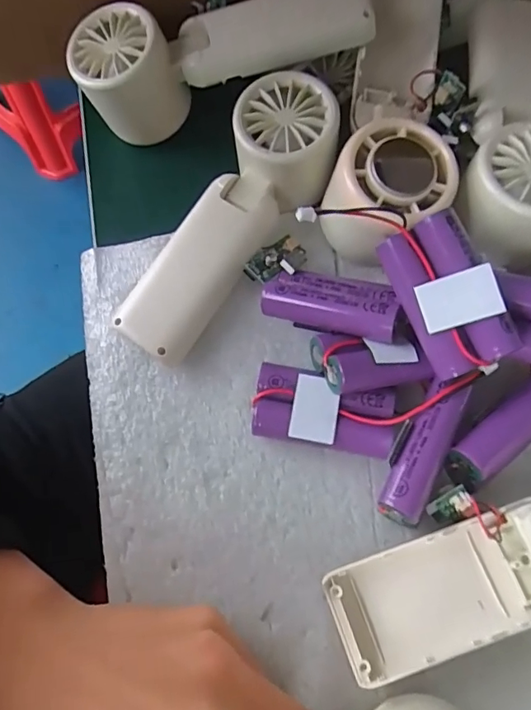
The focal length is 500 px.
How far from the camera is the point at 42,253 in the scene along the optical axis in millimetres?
1129

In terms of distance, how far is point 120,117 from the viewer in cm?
28.9

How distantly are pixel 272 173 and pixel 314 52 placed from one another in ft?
0.244

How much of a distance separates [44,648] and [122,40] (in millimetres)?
284

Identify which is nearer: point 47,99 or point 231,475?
point 231,475

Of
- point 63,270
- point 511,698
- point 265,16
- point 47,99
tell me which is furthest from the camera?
point 63,270

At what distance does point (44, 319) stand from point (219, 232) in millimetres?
946

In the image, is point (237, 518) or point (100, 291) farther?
point (100, 291)

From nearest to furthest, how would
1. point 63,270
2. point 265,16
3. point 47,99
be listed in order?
point 265,16 < point 47,99 < point 63,270

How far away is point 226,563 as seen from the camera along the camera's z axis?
230 millimetres

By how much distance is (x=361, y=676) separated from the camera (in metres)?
0.204

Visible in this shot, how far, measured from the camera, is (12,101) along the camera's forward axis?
38.37 inches

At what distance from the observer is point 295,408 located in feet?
0.771

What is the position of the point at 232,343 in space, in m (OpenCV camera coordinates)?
(-0.018, -0.007, 0.263)

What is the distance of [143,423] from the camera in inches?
9.87

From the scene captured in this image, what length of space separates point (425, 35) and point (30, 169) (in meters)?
1.096

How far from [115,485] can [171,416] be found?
0.137ft

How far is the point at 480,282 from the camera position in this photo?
20.4 centimetres

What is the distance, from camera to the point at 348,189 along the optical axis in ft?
0.810

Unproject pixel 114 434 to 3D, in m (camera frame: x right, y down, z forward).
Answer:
(-0.076, 0.039, 0.250)

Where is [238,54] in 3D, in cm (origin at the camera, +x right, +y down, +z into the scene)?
(-1.4, -15.8, 25.9)

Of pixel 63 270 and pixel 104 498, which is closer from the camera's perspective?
pixel 104 498

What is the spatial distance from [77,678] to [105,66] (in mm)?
282
